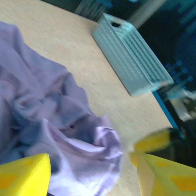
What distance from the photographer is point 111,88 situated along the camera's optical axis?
21.36 inches

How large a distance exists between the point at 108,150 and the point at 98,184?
0.05 metres

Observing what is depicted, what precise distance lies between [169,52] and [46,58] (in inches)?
20.87

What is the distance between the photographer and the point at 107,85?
1.756 feet

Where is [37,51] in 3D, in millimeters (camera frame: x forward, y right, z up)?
(423, -141, 109)

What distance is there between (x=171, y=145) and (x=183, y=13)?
2.094 feet

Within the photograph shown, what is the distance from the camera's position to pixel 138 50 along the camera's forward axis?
0.76m

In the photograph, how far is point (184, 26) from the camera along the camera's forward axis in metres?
0.70

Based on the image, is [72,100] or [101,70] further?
[101,70]

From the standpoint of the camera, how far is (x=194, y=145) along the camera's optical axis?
23.7cm

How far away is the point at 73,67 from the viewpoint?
18.79 inches

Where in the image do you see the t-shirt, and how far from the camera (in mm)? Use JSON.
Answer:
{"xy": [77, 157], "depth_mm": 230}

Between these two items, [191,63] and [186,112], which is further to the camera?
[191,63]

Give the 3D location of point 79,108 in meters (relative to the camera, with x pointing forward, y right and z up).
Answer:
(0.313, -0.032, -0.018)

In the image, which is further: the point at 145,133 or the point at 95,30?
the point at 95,30

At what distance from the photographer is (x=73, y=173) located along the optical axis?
0.671ft

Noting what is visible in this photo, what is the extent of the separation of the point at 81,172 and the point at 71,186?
22 mm

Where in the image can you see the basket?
(131, 53)

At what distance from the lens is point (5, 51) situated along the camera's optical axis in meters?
0.33
